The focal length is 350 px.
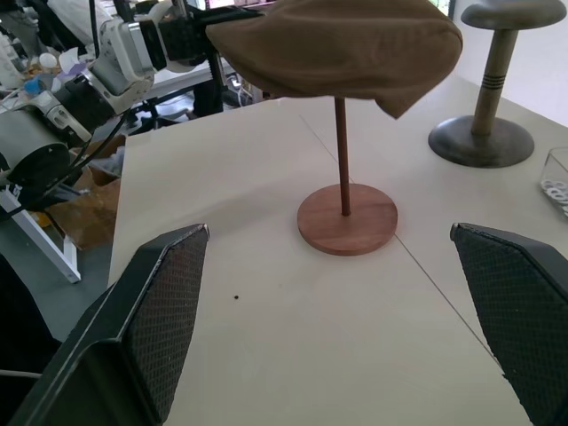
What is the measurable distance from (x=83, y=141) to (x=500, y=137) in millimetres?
607

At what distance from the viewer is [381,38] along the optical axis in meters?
0.320

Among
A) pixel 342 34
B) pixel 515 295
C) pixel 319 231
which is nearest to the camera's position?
pixel 515 295

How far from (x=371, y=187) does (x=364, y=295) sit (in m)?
0.190

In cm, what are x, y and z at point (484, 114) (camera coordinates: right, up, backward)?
(32.8, 15.8, -57.0)

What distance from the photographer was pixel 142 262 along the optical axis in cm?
7.2

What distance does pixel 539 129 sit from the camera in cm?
59.2

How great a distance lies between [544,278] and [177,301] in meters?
0.073

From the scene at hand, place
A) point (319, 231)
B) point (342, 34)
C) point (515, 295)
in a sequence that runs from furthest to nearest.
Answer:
point (319, 231), point (342, 34), point (515, 295)

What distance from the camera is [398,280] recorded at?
1.334ft

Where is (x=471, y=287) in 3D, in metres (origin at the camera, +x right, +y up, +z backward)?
(0.052, -0.021, -0.095)

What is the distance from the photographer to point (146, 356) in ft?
0.206

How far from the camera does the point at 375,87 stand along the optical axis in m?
0.327

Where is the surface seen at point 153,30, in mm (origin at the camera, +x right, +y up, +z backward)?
(-126, 179, -345)

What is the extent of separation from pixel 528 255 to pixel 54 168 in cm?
40.5

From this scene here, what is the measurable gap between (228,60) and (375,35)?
140mm

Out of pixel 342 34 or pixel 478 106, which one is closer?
pixel 342 34

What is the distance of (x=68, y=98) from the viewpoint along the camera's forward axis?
355 mm

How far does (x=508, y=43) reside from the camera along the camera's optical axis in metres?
0.495

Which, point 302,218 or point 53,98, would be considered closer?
point 53,98

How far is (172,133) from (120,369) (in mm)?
800

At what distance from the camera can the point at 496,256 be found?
0.082 metres

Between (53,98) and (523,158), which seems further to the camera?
(523,158)
